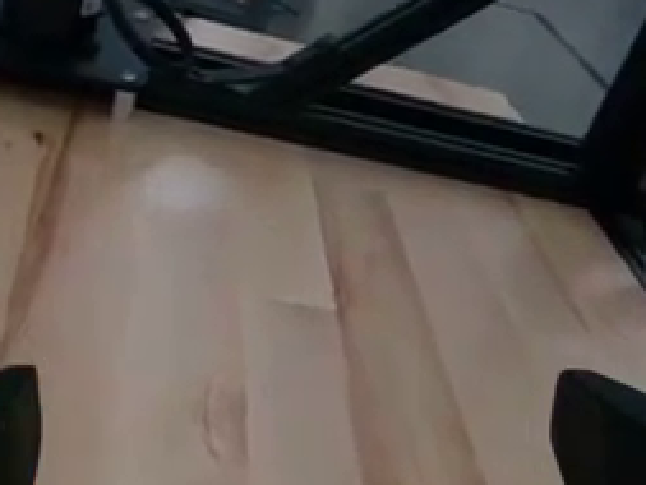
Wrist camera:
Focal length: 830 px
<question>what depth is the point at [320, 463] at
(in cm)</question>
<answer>29.5 centimeters</answer>
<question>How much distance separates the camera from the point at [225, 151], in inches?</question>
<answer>18.6 inches</answer>
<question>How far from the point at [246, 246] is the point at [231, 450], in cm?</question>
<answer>13.4 centimeters</answer>
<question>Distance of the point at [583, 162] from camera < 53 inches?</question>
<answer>Yes</answer>
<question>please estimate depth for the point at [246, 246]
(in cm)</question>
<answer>40.0 centimeters</answer>
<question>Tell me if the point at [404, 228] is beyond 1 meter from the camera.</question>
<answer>No</answer>
